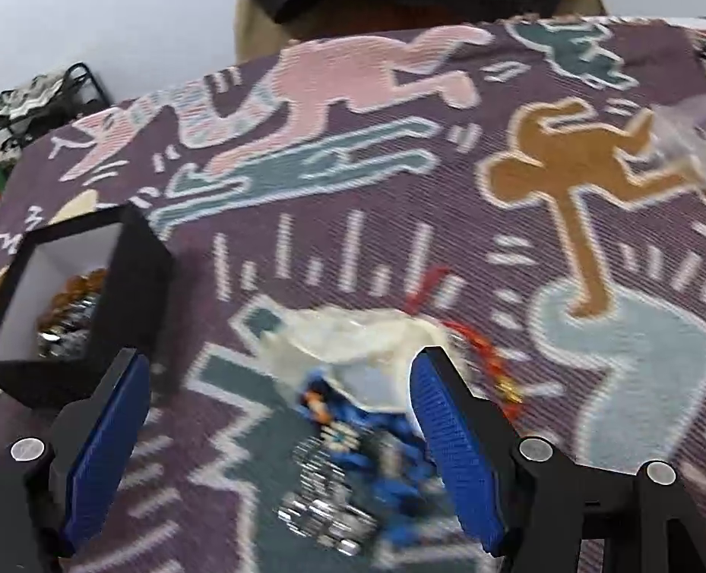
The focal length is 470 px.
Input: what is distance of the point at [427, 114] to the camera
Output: ~13.9 in
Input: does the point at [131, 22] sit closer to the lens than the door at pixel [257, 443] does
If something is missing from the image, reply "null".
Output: null
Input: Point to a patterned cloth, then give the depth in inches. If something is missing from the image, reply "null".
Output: [614, 382], 7.9 in
